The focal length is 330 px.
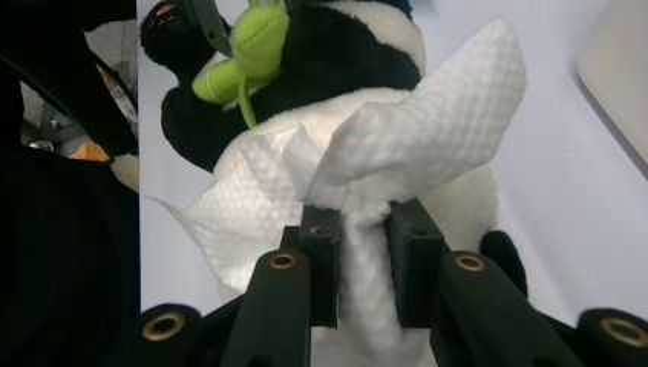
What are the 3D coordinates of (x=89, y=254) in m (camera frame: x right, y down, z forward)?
(-0.207, 0.063, 0.291)

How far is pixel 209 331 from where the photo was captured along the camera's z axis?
58mm

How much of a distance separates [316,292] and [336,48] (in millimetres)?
98

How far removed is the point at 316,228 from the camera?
0.255ft

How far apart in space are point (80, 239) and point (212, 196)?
26.6 centimetres

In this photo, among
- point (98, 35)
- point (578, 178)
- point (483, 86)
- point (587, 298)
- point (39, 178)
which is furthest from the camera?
point (98, 35)

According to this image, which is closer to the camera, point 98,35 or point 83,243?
point 83,243

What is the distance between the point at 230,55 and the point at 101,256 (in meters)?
0.246

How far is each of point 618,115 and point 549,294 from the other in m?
0.129

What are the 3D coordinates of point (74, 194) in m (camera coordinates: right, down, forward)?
(-0.240, 0.011, 0.317)

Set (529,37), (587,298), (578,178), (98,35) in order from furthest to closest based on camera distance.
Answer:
(98,35) → (529,37) → (578,178) → (587,298)

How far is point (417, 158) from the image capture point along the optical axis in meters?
0.078

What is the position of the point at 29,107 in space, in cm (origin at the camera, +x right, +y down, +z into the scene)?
(-117.9, -30.4, 132.2)

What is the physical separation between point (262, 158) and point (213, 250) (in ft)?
0.118

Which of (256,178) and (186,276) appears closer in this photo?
(256,178)

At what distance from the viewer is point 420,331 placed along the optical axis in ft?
0.269

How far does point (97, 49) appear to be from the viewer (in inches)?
57.11

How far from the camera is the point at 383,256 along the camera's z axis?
86 mm

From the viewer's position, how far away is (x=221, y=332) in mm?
60

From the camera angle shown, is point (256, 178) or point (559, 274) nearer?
point (256, 178)

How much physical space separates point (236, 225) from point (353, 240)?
3.9 cm

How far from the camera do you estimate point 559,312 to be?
0.596ft

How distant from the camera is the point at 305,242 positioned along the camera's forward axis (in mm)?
74
